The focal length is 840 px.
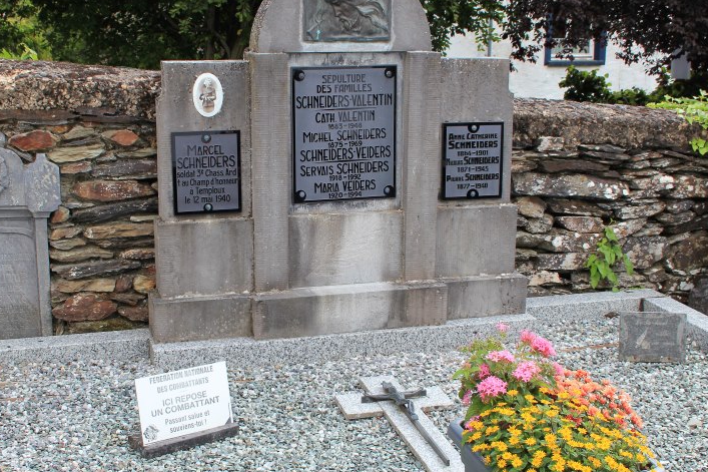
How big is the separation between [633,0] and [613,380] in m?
5.95

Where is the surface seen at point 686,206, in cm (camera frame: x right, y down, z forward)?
(264, -23, 674)

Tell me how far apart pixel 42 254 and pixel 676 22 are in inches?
283

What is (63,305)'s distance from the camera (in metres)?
5.54

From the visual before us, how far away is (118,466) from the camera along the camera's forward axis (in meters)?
4.02

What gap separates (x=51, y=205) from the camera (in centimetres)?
533

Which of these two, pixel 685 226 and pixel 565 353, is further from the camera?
pixel 685 226

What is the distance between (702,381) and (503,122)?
6.92ft

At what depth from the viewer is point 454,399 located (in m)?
4.81

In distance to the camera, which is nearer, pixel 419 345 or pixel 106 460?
pixel 106 460

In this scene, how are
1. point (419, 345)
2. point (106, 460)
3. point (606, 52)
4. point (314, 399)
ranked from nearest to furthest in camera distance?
point (106, 460)
point (314, 399)
point (419, 345)
point (606, 52)

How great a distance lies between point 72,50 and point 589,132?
8604 mm

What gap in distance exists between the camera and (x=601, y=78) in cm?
1244

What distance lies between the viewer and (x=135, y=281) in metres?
5.66

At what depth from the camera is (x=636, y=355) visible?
18.1 feet

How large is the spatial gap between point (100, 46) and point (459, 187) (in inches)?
285

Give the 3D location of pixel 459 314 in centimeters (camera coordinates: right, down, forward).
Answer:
(74, 55, 596)

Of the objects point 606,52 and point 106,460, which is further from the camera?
point 606,52

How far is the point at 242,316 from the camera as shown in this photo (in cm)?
543

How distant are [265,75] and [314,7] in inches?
20.9

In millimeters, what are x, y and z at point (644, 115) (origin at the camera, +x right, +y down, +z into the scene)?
(2264, -938, 6599)

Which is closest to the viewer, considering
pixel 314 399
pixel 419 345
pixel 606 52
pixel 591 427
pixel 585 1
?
pixel 591 427

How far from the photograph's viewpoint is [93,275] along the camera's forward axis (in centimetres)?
555
